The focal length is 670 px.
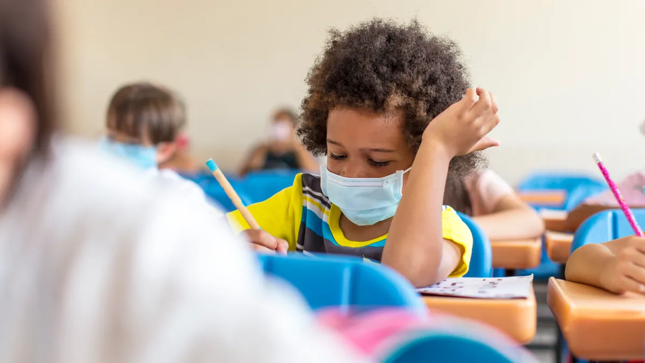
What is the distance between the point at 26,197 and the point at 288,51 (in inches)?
200

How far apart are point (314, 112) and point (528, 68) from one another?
3.75 m

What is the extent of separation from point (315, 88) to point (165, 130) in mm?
1036

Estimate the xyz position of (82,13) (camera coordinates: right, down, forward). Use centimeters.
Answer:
(-189, -132, 532)

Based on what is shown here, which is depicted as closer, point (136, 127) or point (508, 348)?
point (508, 348)

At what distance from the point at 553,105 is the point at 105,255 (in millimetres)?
4876

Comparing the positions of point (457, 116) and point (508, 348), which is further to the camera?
point (457, 116)

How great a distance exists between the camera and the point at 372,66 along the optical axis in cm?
127

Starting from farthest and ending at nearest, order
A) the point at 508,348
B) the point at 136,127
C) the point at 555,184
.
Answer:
the point at 555,184 > the point at 136,127 > the point at 508,348

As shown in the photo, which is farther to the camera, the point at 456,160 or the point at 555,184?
the point at 555,184

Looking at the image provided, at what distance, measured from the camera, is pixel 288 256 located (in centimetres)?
71

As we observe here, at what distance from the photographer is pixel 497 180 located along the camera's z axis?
7.34 feet

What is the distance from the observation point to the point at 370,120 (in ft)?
3.99

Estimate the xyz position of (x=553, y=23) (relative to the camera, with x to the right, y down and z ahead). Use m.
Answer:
(1.63, -1.11, 4.74)

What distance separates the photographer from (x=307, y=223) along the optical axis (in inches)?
52.4

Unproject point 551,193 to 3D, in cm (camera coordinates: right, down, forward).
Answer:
(117, 6, 344)

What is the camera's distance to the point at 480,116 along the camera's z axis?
114 centimetres

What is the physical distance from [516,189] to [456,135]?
12.1 ft

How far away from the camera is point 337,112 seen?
1.27 metres

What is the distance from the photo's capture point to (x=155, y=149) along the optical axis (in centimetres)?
221

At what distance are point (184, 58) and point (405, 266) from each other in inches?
182

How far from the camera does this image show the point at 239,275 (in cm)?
33

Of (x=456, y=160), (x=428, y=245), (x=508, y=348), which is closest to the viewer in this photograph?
(x=508, y=348)
